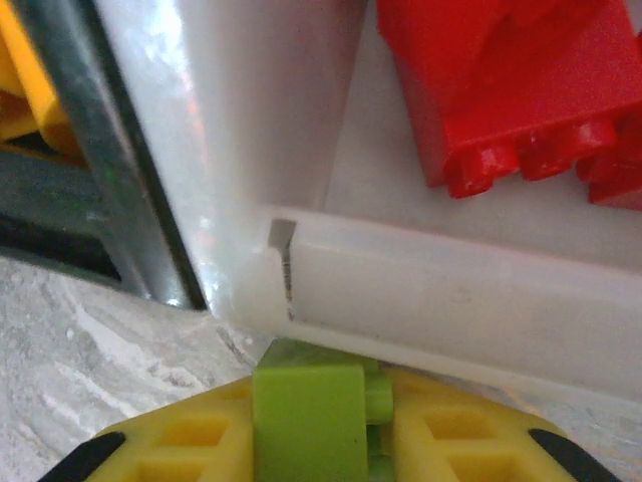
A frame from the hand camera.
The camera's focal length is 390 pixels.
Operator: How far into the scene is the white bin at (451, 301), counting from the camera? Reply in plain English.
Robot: I'd estimate 5.3 cm.
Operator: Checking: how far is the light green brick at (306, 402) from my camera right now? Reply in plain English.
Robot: Roughly 6.8 cm.
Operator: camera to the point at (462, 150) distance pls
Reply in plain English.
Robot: Depth: 6.6 cm.
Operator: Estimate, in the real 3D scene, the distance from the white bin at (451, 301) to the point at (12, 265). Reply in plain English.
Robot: I'd say 12.7 cm.
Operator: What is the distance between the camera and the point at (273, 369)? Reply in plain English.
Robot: 6.9 cm or so.
